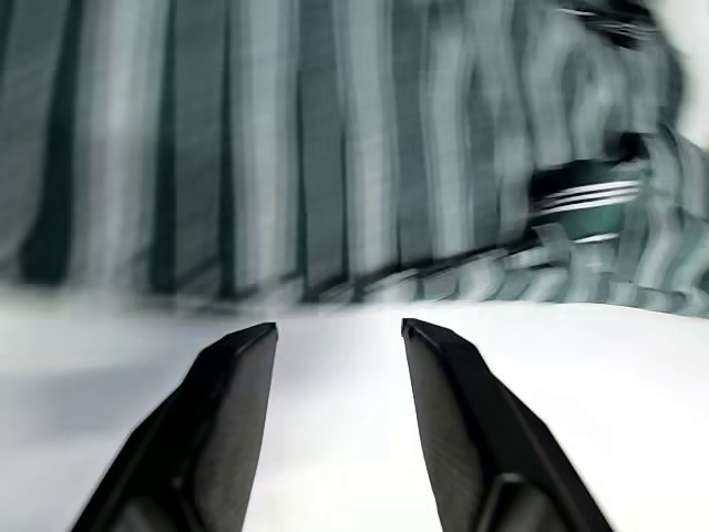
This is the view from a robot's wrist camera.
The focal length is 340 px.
how far away is the shirt at pixel (276, 145) from the camera in this shot
I need it in centimetres. Roughly is fine. Digits only.
14

Which is the more distant of the spot at pixel (362, 111) and the spot at pixel (260, 359)?
spot at pixel (362, 111)

Which one is more in the foreground, the spot at pixel (247, 145) or the spot at pixel (476, 89)?
spot at pixel (247, 145)

